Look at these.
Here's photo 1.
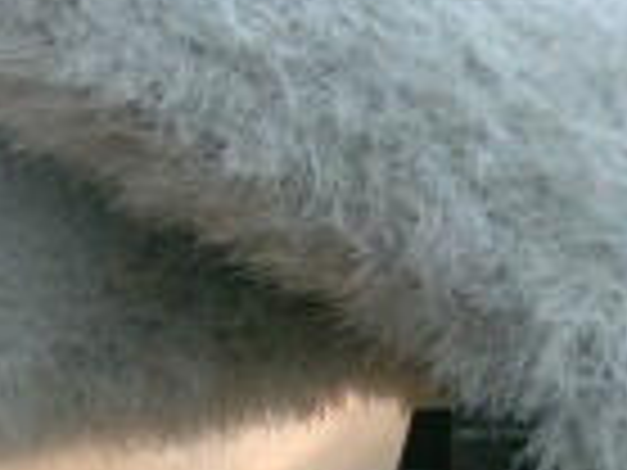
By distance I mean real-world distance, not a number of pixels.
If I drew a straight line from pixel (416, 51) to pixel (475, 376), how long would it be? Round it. 3 cm
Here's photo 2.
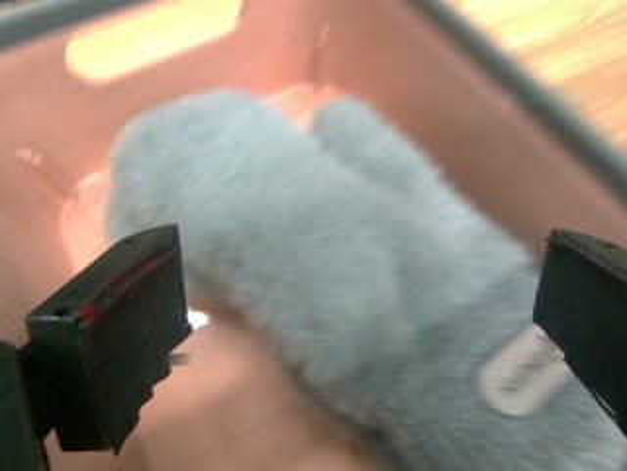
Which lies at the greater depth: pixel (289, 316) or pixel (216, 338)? pixel (216, 338)
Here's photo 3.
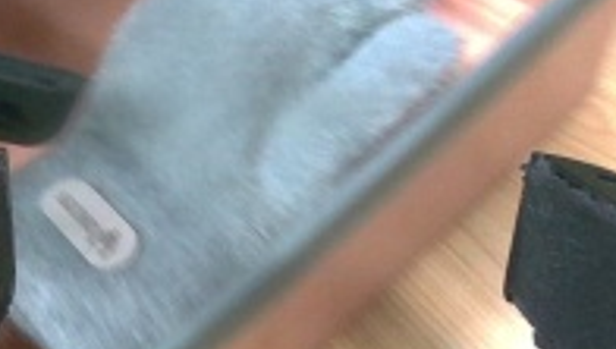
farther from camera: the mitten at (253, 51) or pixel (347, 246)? the mitten at (253, 51)
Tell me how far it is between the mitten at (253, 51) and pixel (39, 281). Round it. 10 cm
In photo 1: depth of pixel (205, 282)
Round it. 10 cm
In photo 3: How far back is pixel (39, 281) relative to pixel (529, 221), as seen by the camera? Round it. 9 cm
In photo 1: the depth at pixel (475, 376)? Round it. 8 cm
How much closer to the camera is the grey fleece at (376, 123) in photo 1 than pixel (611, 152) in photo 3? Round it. 18 cm
